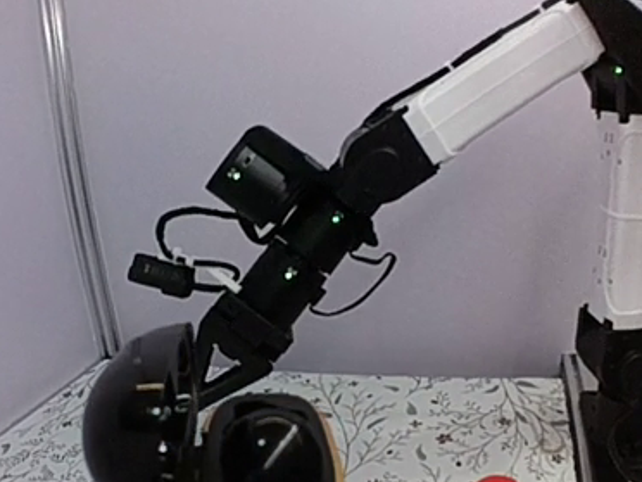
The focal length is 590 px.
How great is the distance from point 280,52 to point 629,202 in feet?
1.616

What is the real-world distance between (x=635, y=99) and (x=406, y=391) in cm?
45.8

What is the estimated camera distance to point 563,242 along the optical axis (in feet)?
2.382

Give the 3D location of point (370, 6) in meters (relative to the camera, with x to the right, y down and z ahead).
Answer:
(0.067, -0.301, 0.718)

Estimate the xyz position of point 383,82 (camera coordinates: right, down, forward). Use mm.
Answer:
(83, -205, 741)

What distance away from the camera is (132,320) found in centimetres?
95.8

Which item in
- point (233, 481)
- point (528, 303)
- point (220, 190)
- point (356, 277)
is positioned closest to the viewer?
point (233, 481)

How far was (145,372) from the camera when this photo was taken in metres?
0.079

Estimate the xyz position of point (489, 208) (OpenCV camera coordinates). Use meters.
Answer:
(0.218, -0.043, 0.742)

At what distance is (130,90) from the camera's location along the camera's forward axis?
844 millimetres

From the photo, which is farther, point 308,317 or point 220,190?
point 308,317

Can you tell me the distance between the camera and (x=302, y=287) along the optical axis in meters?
0.463

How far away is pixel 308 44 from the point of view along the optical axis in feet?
2.472

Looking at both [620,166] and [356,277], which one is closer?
[620,166]

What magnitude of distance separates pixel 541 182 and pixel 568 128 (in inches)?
3.04

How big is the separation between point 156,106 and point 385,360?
50.4cm

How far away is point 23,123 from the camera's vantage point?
0.798 meters

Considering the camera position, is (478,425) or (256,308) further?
(478,425)

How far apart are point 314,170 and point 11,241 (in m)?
0.545

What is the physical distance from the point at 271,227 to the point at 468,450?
1.077 feet

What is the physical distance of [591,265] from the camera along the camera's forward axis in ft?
2.372

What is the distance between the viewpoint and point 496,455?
22.63 inches

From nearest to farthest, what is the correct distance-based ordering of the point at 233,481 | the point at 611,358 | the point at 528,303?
the point at 233,481 < the point at 611,358 < the point at 528,303
